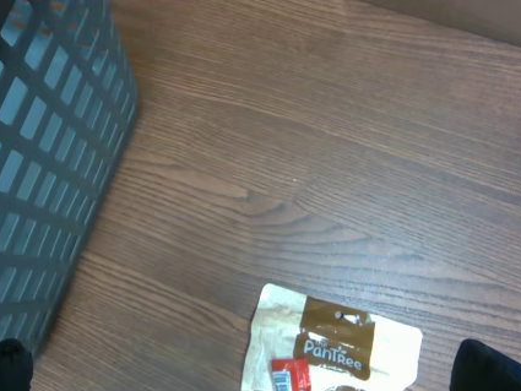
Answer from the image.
Someone who gets it right says the barcode is on which side of the gripper in the camera view, left or right?
Answer:
Right.
Would moving the gripper right in the camera's view bring it closer to the barcode?
Answer:
Yes.
